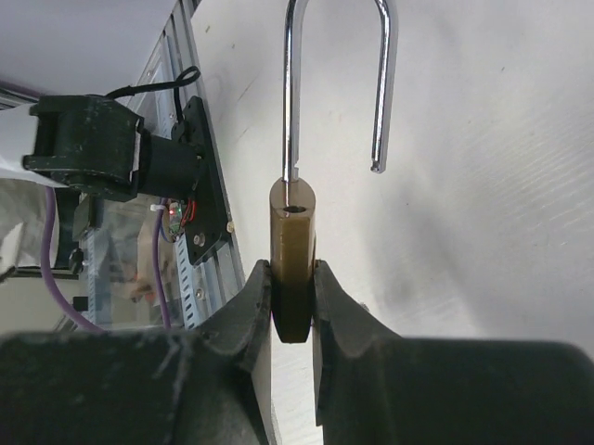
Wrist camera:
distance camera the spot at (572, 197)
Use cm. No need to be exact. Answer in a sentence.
Seen from the camera, the spot at (572, 197) lies at a depth of 15 centimeters.

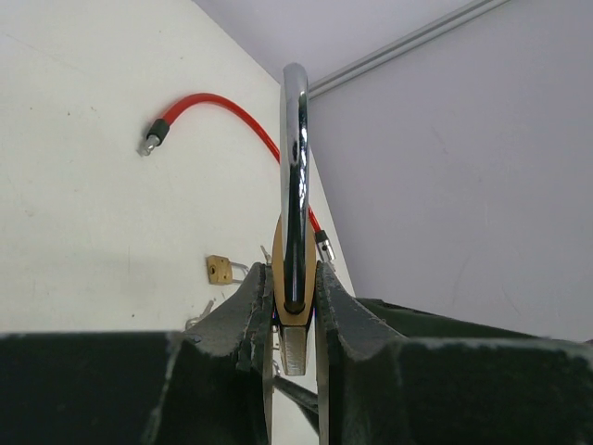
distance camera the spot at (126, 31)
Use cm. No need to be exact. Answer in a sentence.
Seen from the camera, the spot at (126, 31) lies at a depth of 39 centimeters.

